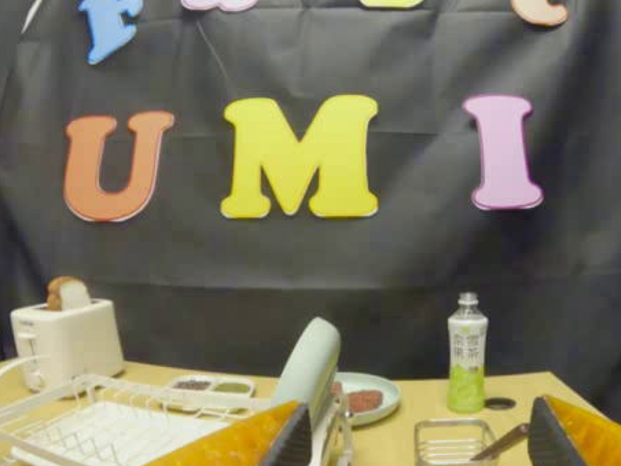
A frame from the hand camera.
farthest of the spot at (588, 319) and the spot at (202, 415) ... spot at (588, 319)
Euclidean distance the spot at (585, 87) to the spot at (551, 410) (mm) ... 1068
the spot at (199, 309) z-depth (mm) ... 978
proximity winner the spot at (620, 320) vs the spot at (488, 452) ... spot at (488, 452)
